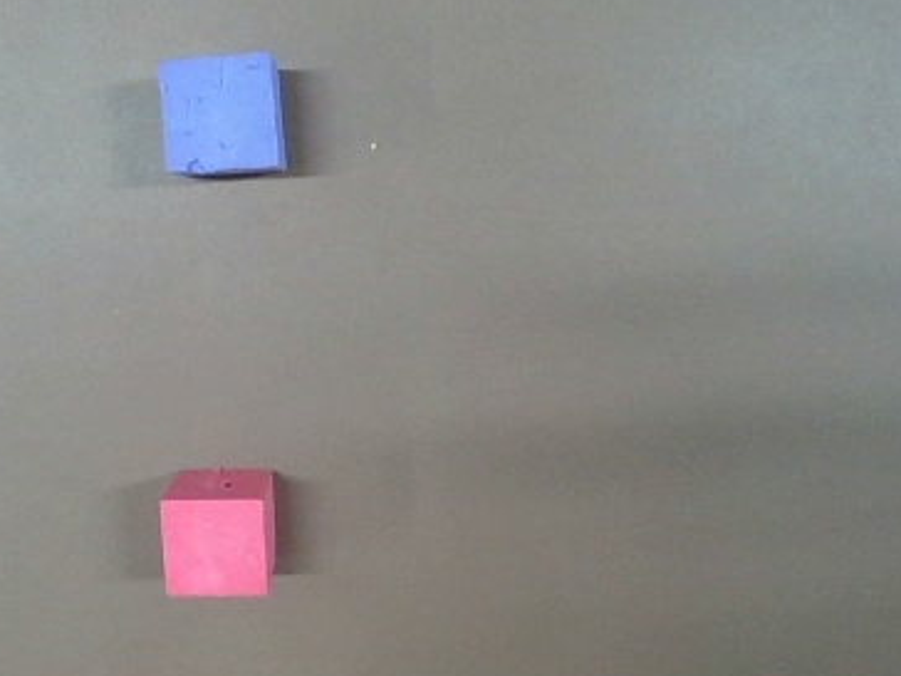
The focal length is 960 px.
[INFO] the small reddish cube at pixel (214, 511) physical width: 0.064 m
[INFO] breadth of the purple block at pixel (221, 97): 0.062 m
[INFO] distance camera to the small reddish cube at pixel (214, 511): 0.550 m
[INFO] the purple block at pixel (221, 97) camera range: 0.507 m
